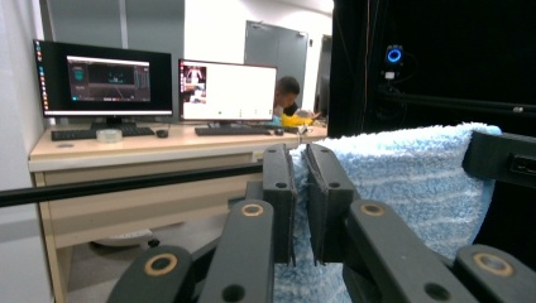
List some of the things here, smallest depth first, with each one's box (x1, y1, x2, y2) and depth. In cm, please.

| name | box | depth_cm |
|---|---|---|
| tape roll | [96, 129, 123, 143] | 119.9 |
| black keyboard | [51, 126, 154, 141] | 120.0 |
| black computer monitor | [33, 40, 173, 124] | 142.0 |
| black keyboard | [195, 128, 271, 136] | 152.7 |
| black computer monitor | [178, 59, 277, 122] | 163.0 |
| yellow object | [281, 114, 314, 126] | 196.5 |

